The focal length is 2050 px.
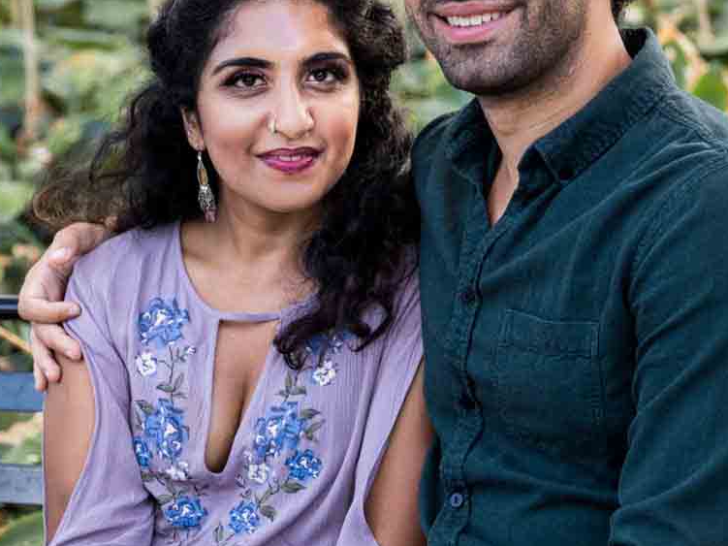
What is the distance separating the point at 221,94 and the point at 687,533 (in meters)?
0.85

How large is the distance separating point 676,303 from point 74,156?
3.83 feet

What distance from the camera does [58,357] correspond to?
2.55 meters

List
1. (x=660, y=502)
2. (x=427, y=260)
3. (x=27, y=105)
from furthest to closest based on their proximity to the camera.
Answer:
1. (x=27, y=105)
2. (x=427, y=260)
3. (x=660, y=502)

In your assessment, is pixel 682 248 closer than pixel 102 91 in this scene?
Yes

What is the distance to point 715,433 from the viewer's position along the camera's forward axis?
1.96 m

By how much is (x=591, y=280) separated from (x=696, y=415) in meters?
0.22

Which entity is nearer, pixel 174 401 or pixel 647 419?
pixel 647 419

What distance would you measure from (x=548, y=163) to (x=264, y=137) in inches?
16.3

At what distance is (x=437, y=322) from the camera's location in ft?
7.67

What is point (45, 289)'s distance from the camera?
2604 millimetres

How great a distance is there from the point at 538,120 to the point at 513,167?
71 millimetres

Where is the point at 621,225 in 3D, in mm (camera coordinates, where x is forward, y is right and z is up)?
(2110, 267, 49)

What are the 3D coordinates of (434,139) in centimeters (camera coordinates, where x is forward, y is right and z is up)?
(249, 9, 16)

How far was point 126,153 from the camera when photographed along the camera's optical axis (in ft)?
8.85

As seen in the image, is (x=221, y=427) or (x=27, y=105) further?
(x=27, y=105)

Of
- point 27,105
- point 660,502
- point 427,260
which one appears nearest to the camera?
point 660,502

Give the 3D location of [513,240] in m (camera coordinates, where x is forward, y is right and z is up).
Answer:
(2.24, 0.16, 0.03)

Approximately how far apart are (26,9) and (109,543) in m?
3.31

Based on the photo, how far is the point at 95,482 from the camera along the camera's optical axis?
247 cm

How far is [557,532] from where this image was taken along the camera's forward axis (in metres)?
2.18

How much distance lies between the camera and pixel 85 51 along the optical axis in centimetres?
587

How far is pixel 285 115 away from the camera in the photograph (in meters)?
2.45
